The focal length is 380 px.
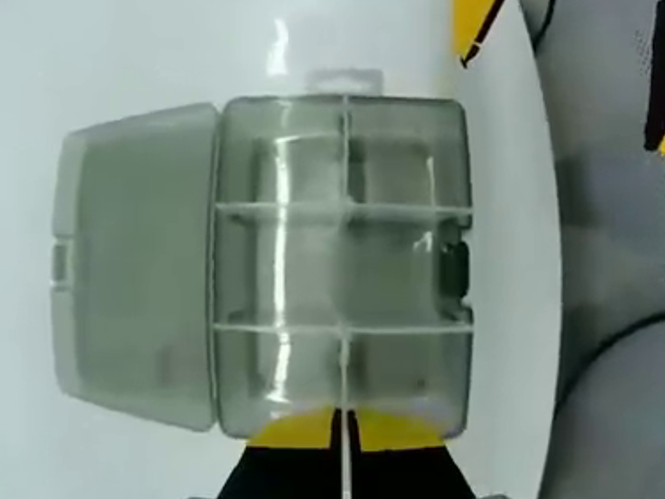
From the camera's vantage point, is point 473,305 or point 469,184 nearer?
point 469,184

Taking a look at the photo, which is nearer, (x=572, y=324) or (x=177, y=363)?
(x=177, y=363)

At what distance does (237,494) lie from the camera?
0.209 feet

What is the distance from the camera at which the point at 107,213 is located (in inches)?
7.63

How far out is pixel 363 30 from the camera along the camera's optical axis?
216 mm

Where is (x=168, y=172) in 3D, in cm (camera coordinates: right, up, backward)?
(-8.9, 4.1, -18.7)

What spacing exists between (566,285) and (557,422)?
3.94 inches

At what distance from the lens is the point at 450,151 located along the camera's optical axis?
168 mm

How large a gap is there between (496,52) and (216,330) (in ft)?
0.80

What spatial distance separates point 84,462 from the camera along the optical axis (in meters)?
0.20

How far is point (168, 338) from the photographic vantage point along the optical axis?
0.18 m

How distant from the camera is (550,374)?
20.2 centimetres

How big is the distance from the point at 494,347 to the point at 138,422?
0.23 meters

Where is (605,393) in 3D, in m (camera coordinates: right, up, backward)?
(0.184, -0.098, -0.190)

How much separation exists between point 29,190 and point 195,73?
15.6 centimetres

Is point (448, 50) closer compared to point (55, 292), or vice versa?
point (55, 292)

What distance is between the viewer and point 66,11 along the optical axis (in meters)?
0.22

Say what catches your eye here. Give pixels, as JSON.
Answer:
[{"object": "thin clear divider", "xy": [342, 367]}, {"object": "fixture", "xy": [345, 261]}]
